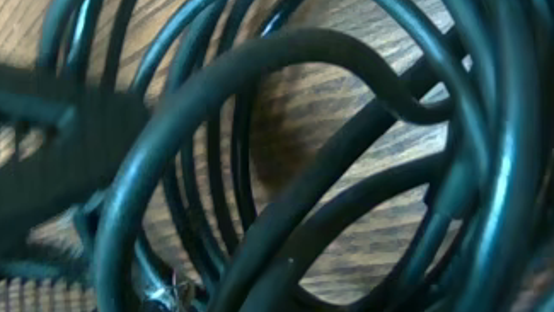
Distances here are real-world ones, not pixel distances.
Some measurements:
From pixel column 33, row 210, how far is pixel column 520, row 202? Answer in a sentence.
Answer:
The straight-line distance between pixel column 33, row 210 and pixel column 520, row 202 is 6.9 cm.
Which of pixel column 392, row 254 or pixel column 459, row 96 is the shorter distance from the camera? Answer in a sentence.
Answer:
Looking at pixel column 392, row 254 and pixel column 459, row 96, the camera sits closer to pixel column 459, row 96.
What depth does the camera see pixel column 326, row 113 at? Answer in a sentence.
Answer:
Measured from the camera, pixel column 326, row 113 is 13.1 cm away.
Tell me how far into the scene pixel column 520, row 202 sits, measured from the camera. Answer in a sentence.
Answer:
The camera is separated from pixel column 520, row 202 by 7.9 cm.
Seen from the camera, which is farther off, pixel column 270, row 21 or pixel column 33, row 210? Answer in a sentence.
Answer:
Measured from the camera, the farther of pixel column 270, row 21 and pixel column 33, row 210 is pixel column 270, row 21.
